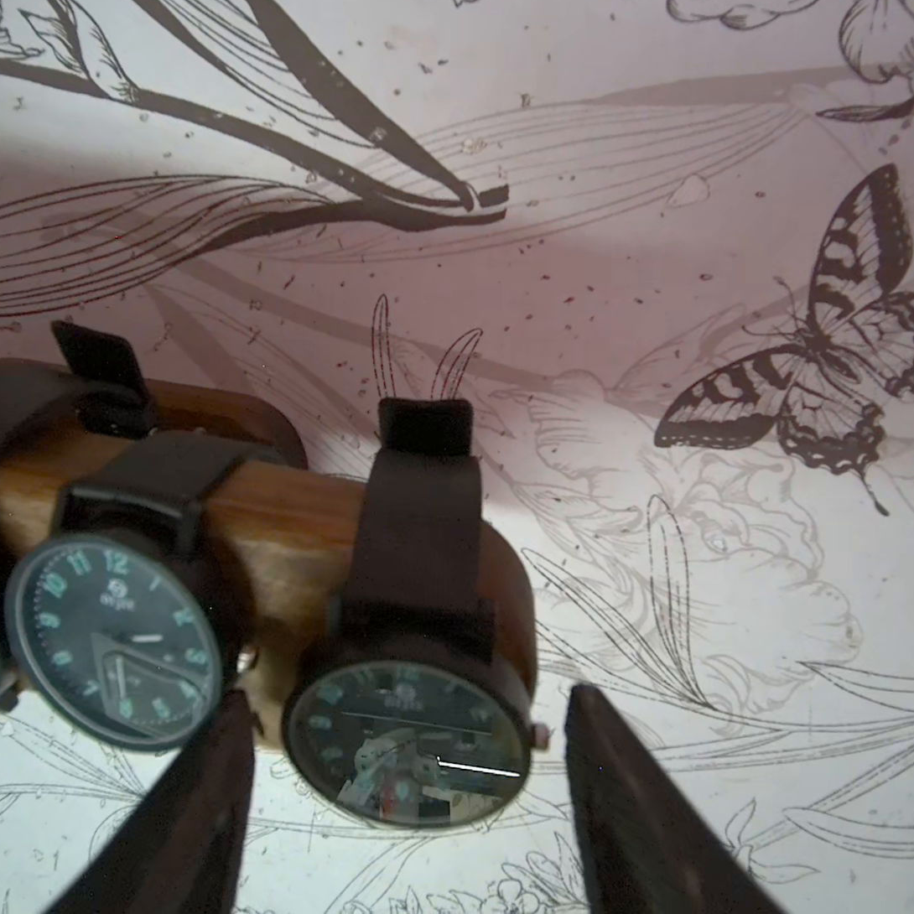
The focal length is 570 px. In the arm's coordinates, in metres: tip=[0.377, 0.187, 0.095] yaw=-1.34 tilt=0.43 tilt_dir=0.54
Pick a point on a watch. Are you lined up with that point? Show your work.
Watch: pixel (406, 745)
Where the gripper would land: (412, 724)
Error right in the image ≈ 0.000 m
Error up in the image ≈ -0.001 m
Image right, in the arm's axes = (cos(yaw), sin(yaw)) = (cos(-1.34), sin(-1.34)) = (0.229, -0.973)
Image up, in the arm's axes = (-sin(yaw), cos(yaw)) = (0.973, 0.229)
Move = error right × image right + error up × image up = 0.000 × (0.229, -0.973) + (-0.001) × (0.973, 0.229) = (-0.001, 0.000) m
New position = tip + move = (0.377, 0.187) + (-0.001, 0.000) = (0.376, 0.187) m
Distance to move = √((-0.001)² + 0.000²) = 0.001 m
Lined up (within 0.02 m)? 0.001 < 0.02, so yes
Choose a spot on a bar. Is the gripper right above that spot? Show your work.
Bar: pixel (278, 516)
Where the gripper would land: (412, 724)
Error right in the image ≈ -0.022 m
Error up in the image ≈ 0.033 m
Image right, in the arm's axes = (cos(yaw), sin(yaw)) = (cos(-1.34), sin(-1.34)) = (0.229, -0.973)
Image up, in the arm's axes = (-sin(yaw), cos(yaw)) = (0.973, 0.229)
Move = error right × image right + error up × image up = -0.022 × (0.229, -0.973) + 0.033 × (0.973, 0.229) = (0.027, 0.029) m
New position = tip + move = (0.377, 0.187) + (0.027, 0.029) = (0.404, 0.216) m
Distance to move = √(0.027² + 0.029²) = 0.040 m
Lined up (within 0.02 m)? 0.040 ≥ 0.02, so no
